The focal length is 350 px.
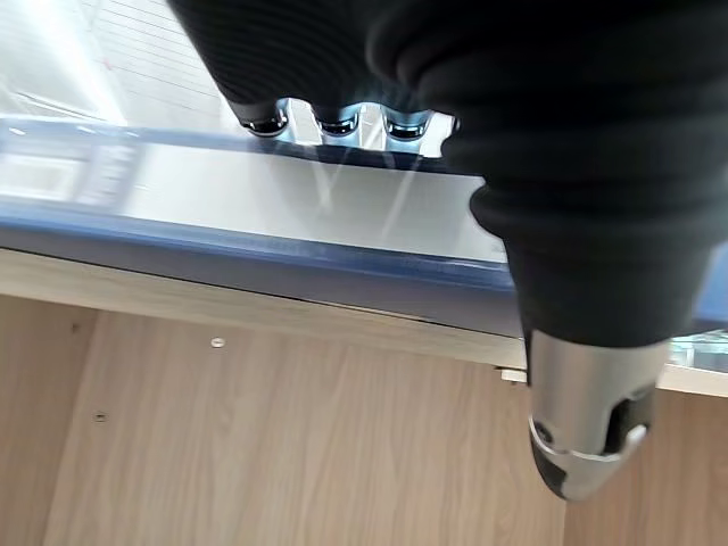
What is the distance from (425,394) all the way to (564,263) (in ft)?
1.30

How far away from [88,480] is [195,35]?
19.59 inches

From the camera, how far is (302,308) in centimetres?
12.9

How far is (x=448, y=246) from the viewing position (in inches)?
3.67

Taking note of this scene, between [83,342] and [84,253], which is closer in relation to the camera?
[84,253]

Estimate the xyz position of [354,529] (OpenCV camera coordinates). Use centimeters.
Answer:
(-2.2, 27.8, 42.3)

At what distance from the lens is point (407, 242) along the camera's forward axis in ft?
0.30

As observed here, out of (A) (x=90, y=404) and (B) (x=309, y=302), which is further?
(A) (x=90, y=404)

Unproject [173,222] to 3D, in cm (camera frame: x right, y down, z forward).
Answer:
(-5.2, -1.9, 9.4)

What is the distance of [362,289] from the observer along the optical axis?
4.14 inches

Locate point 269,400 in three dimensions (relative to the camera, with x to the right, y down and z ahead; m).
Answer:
(-0.120, 0.123, 0.412)

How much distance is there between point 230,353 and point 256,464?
13.2cm

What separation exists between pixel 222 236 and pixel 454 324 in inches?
3.19

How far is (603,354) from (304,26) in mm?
83

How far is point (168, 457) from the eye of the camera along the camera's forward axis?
1.325ft

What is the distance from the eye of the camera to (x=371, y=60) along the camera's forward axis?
0.218ft

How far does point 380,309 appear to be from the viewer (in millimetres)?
122

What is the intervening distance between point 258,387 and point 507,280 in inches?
14.62

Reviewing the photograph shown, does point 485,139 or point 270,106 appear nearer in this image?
point 485,139

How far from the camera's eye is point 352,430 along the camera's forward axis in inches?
16.64

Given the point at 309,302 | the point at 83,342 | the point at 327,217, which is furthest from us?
the point at 83,342

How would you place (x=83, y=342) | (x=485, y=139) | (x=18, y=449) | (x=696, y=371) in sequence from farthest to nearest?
(x=83, y=342), (x=18, y=449), (x=696, y=371), (x=485, y=139)

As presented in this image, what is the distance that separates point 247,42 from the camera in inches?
2.71
